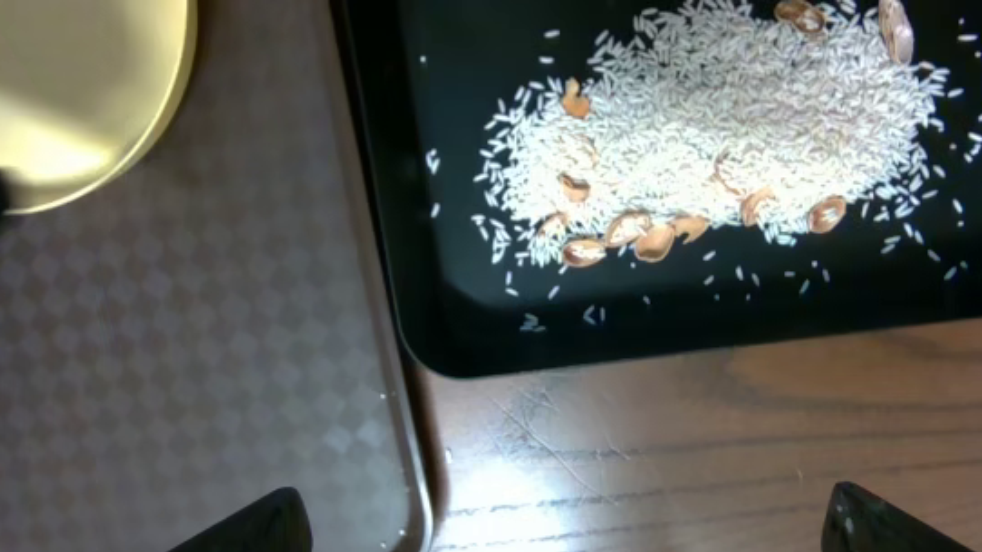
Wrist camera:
In the camera picture, the jaws need to travel toward the yellow plate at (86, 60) by going up.
To center on the yellow plate, the arm must translate left.
The approach depth from the fingertips to the yellow plate is about 217 mm.
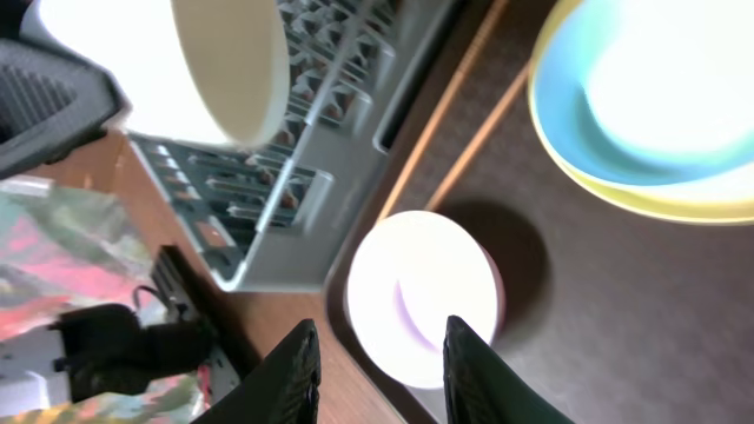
To center on the yellow plate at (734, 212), the arm must translate right.
The approach depth from the fingertips to the yellow plate is about 106 mm.
